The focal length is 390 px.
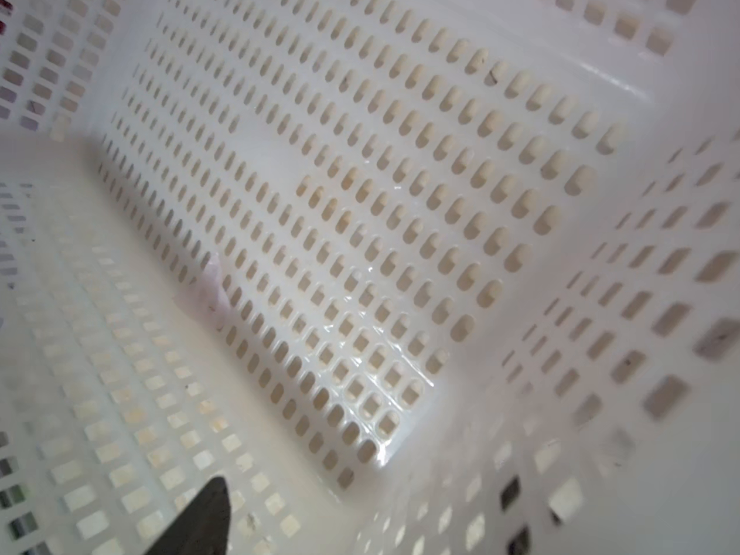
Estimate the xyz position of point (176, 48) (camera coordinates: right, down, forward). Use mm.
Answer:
(-119, -131, 239)

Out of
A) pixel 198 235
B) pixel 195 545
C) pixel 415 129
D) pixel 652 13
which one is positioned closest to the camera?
pixel 195 545

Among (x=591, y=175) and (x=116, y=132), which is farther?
(x=116, y=132)

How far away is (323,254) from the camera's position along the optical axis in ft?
0.63

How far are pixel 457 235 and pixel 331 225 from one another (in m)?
0.06

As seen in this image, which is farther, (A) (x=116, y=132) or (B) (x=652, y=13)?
(A) (x=116, y=132)

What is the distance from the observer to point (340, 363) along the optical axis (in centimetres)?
18.7

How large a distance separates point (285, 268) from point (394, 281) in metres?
0.06

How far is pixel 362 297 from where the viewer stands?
183mm

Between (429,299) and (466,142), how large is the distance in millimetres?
64

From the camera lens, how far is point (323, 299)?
19.0 cm

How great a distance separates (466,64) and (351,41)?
0.191 feet

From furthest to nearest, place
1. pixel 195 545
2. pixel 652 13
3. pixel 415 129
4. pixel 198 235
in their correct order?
pixel 198 235 → pixel 415 129 → pixel 652 13 → pixel 195 545

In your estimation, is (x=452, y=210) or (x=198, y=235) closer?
(x=452, y=210)

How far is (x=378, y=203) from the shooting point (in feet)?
0.60

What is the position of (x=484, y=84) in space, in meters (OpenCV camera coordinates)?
(0.047, -0.075, 0.167)

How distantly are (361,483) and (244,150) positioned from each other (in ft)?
0.55

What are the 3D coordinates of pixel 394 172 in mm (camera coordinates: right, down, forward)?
(11, -44, 180)

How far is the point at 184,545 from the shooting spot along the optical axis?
70 millimetres

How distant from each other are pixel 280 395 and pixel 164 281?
0.10 metres

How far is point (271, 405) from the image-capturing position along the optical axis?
0.655 feet

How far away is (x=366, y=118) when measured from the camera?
186 millimetres

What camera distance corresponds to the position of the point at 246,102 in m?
0.21
